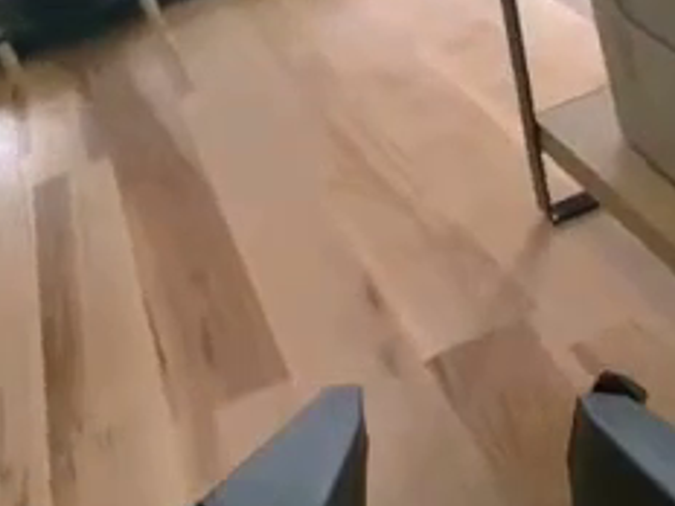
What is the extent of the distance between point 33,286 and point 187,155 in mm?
112

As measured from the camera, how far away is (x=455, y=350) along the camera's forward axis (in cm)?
32.5

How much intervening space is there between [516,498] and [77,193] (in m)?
0.31

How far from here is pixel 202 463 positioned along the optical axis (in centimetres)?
31.2

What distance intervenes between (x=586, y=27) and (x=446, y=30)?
83 mm

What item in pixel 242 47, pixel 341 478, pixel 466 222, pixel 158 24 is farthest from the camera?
pixel 158 24

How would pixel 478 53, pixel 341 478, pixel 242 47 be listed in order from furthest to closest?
pixel 242 47
pixel 478 53
pixel 341 478

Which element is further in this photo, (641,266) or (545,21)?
(545,21)

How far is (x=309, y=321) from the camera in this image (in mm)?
358

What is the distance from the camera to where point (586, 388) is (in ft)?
0.96

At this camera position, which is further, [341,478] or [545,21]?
[545,21]

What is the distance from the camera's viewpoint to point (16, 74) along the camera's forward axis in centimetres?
67.2

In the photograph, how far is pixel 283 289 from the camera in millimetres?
380

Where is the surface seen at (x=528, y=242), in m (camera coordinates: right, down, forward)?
(0.074, -0.004, 0.364)

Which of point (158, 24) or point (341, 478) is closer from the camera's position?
point (341, 478)

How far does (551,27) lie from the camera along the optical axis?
0.52 m

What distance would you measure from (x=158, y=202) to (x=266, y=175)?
0.06 meters

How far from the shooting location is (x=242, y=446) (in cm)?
31.3

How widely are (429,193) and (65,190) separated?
8.03 inches

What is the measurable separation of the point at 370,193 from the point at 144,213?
0.376ft

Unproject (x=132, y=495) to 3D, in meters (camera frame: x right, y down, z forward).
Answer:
(-0.066, 0.079, 0.308)

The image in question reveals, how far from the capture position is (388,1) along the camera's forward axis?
0.60m

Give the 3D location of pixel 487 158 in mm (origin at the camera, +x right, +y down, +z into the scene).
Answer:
(68, -42, 422)
